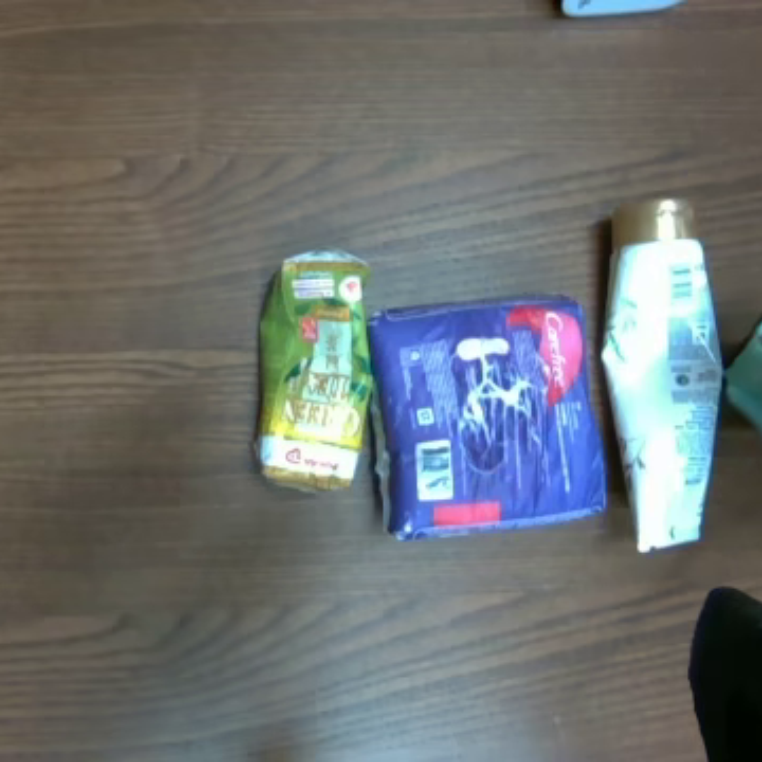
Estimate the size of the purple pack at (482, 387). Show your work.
True span ≈ 12.6 cm
Endpoints: (474, 304), (497, 529)
Span in the image = √((497 − 474)² + (529 − 304)²) = 226 px
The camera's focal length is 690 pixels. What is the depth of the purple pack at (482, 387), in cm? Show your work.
Distance = focal length × true span / span in the image = 690 × 12.6 / 226 = 38.5 cm
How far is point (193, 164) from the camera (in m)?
0.437
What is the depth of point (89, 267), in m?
0.430
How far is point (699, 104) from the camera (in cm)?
45.6
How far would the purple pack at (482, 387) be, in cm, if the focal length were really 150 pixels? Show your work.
Distance = focal length × true span / span in the image = 150 × 12.6 / 226 = 8.4 cm
